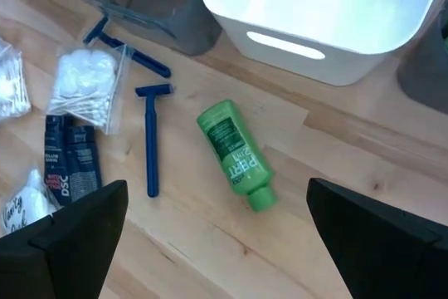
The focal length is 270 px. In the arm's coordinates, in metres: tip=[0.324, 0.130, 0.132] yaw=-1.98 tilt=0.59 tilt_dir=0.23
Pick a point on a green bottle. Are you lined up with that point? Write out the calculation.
Green bottle: at (245, 165)
Spot straight below the gripper: (266, 184)
Gap right in the picture ≈ -0.017 m
Gap up in the picture ≈ 0.016 m
Picture right, in the arm's axes = (cos(yaw), sin(yaw)) = (cos(-1.98), sin(-1.98)) = (-0.398, -0.917)
Picture up, in the arm's axes = (-sin(yaw), cos(yaw)) = (0.917, -0.398)
Move = gap right × picture right + gap up × picture up = -0.017 × (-0.398, -0.917) + 0.016 × (0.917, -0.398) = (0.021, 0.009) m
Goal = tip + move = (0.324, 0.130) + (0.021, 0.009) = (0.345, 0.139) m
Distance to move = √(0.021² + 0.009²) = 0.023 m
Lined up (within 0.02 m)? 0.023 ≥ 0.02, so no
